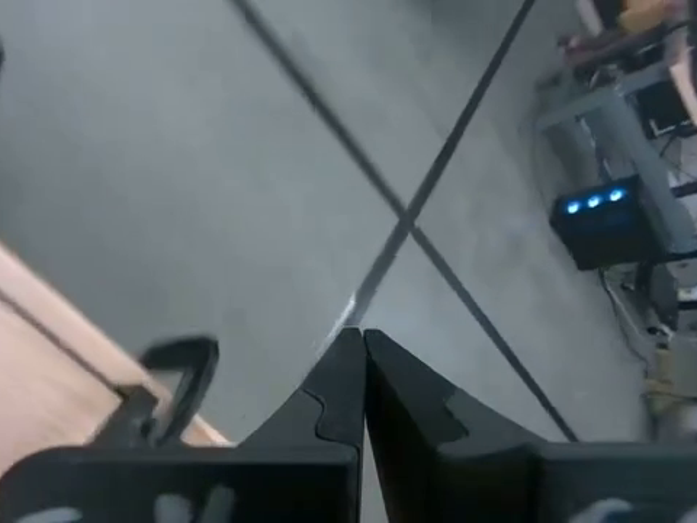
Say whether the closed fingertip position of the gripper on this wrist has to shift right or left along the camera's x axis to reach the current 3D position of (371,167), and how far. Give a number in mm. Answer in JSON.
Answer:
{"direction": "right", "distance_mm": 83}

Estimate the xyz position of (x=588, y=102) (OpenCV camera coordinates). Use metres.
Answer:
(1.330, -0.884, 2.706)

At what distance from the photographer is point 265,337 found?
4.650 ft

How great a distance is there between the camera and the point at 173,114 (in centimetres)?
134.9

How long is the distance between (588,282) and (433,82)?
169.4cm

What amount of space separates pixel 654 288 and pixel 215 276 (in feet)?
10.474

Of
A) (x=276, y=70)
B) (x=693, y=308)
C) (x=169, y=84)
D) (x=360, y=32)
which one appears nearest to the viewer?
(x=169, y=84)

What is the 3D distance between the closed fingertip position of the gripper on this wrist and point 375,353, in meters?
0.018

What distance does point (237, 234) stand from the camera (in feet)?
4.651

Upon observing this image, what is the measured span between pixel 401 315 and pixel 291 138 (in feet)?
2.580

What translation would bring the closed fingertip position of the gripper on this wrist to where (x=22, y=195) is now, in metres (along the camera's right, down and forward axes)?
(-0.750, -0.171, 0.917)

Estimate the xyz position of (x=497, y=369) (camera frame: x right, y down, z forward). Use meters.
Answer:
(0.688, 0.504, 2.240)

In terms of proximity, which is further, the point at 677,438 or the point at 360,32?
the point at 677,438

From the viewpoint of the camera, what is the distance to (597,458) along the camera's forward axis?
0.037 meters

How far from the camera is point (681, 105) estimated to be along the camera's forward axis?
2566mm

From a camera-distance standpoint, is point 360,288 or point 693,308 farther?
point 693,308

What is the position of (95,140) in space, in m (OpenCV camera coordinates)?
(-0.652, -0.312, 1.169)

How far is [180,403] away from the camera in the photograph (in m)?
0.338

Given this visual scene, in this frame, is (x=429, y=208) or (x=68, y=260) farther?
(x=429, y=208)

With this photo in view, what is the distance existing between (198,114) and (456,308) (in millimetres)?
1339

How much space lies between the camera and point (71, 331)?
20.0cm

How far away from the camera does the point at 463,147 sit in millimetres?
2428

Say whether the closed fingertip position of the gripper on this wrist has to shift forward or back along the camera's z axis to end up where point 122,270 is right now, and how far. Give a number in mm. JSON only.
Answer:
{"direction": "forward", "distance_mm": 1040}

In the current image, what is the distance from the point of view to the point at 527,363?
7.949 feet

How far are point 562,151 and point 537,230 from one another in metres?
0.786

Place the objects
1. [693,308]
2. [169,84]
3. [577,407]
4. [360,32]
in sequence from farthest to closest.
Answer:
[693,308]
[577,407]
[360,32]
[169,84]

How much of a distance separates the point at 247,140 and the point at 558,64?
2.917 metres
